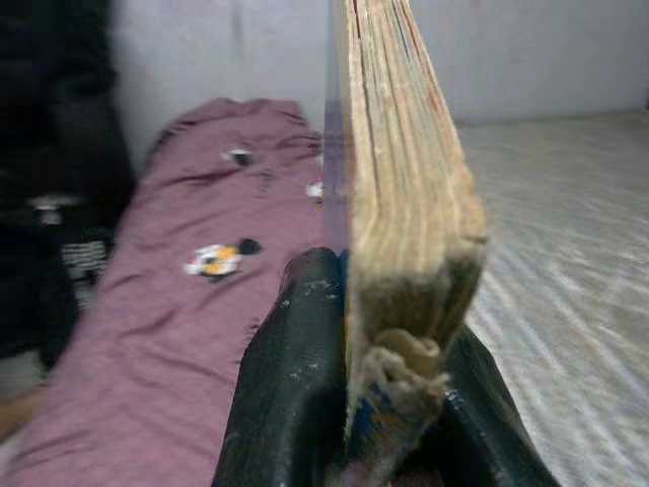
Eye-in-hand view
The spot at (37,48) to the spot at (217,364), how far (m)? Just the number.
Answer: 0.779
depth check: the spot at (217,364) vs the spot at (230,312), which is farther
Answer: spot at (230,312)
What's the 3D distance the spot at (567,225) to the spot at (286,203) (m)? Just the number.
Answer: 0.579
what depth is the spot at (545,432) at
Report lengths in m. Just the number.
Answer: 0.456
